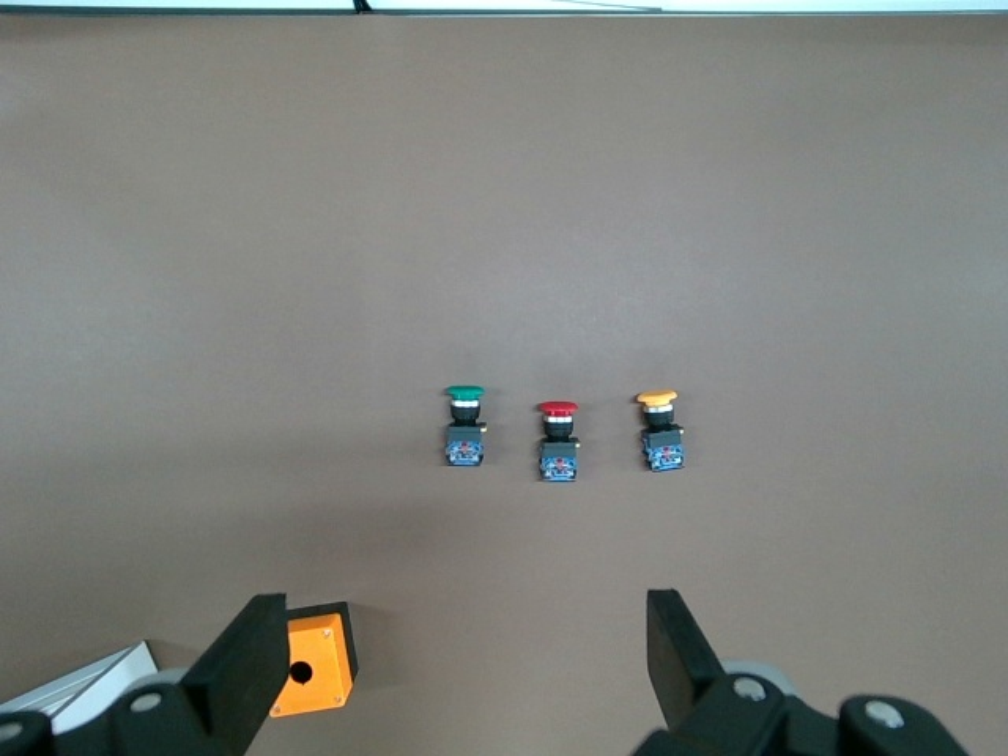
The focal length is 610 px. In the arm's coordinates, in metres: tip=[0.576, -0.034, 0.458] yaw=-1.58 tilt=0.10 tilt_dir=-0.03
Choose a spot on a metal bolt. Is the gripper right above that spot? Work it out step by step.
Metal bolt: at (879, 712)
Spot straight below the gripper: (492, 431)
Offset right in the image ~ 0.069 m
Offset up in the image ~ 0.008 m, ignoring height (the point only appears below the landing spot because of the viewpoint)
Image right, in the arm's axes = (cos(yaw), sin(yaw)) = (cos(-1.58), sin(-1.58)) = (-0.009, -1.000)
Image up, in the arm's axes = (-sin(yaw), cos(yaw)) = (1.000, -0.009)
Move = offset right * image right + offset up * image up = 0.069 * (-0.009, -1.000) + 0.008 * (1.000, -0.009) = (0.007, -0.069) m
Goal = tip + move = (0.576, -0.034) + (0.007, -0.069) = (0.583, -0.103) m
Length of the move = sqrt(0.007**2 + (-0.069)**2) = 0.069 m
Lined up (within 0.02 m)? 0.069 >= 0.02, so no
